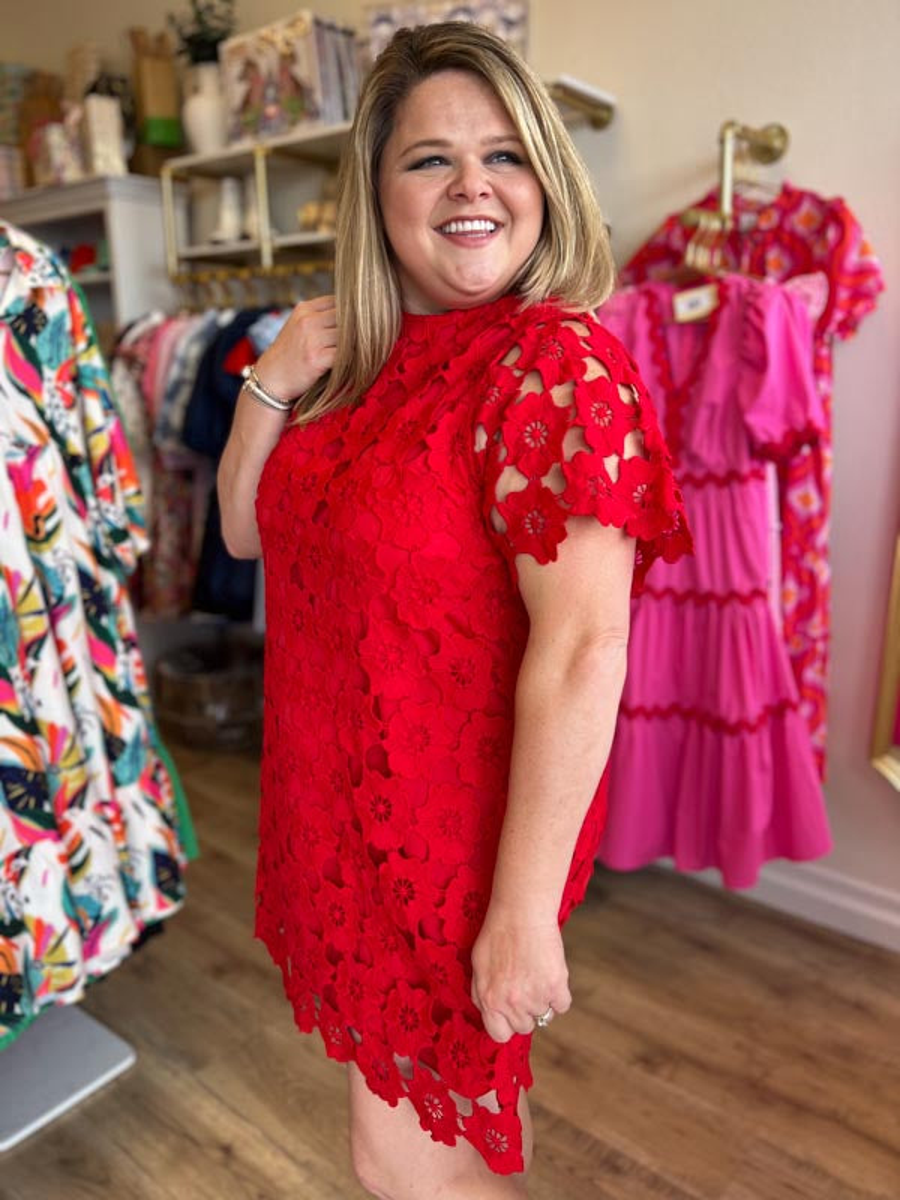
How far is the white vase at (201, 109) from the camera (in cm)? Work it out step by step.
Endpoints: (199, 64), (205, 154)
Physical size ≈ 29.8 cm
Apparent size = √((205 - 199)² + (154 - 64)²) = 90 px
Focal length ≈ 970 px
Distance from the camera = focal length × physical size / apparent size = 970 × 29.8 / 90 = 321.2 cm
